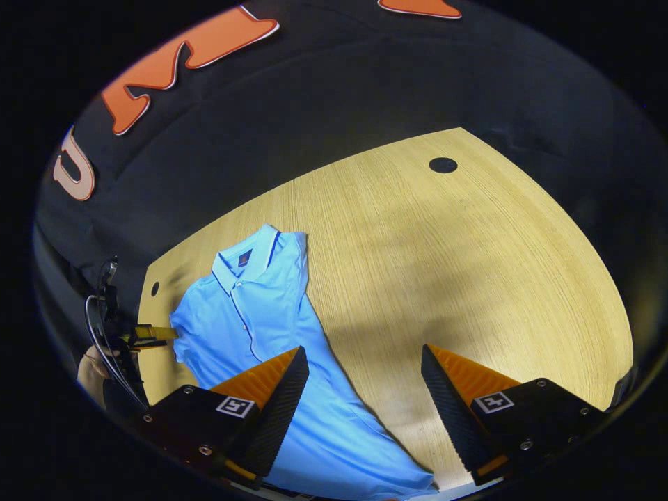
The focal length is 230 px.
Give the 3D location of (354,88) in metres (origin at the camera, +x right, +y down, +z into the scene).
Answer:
(0.024, -0.316, 0.284)

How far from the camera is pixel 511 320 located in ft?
0.544

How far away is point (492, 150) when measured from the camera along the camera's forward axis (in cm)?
30.1

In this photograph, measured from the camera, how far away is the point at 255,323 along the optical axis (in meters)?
0.282

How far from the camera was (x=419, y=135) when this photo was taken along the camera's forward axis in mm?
406

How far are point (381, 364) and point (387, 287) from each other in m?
0.101

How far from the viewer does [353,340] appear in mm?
229

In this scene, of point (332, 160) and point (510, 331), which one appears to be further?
point (332, 160)

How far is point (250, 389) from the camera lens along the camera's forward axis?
0.281 feet

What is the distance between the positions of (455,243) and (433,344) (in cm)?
13.9

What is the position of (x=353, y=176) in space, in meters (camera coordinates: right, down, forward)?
(0.034, -0.159, 0.400)

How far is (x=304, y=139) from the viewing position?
15.28 inches

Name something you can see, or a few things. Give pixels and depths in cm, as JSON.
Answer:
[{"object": "table", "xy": [468, 278], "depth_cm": 21.4}, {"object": "shirt", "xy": [259, 313], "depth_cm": 29.0}]

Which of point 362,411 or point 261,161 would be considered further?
point 261,161

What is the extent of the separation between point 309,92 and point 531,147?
19.42 inches

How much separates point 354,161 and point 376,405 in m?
0.471

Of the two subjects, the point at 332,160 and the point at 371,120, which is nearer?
the point at 371,120

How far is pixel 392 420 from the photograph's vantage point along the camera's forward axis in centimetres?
15.9
